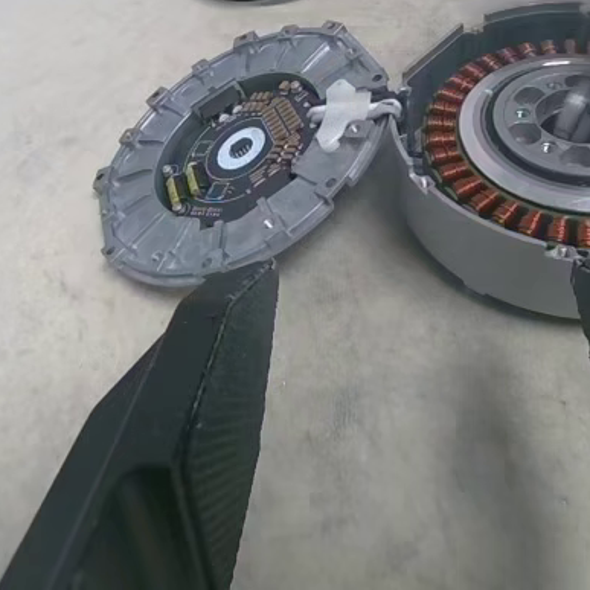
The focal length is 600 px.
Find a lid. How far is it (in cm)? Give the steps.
Location: (227, 171)
Edge pixels: (103, 248), (378, 64)
Apparent size = √((378 - 103)² + (248 - 64)²) = 331 px
True size ≈ 8.0 cm
Distance from the camera = focal length · true size / apparent size = 600 · 8.0 / 331 = 14.5 cm
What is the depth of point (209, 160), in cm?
15.2
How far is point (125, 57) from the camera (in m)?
0.208
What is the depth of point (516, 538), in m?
0.094
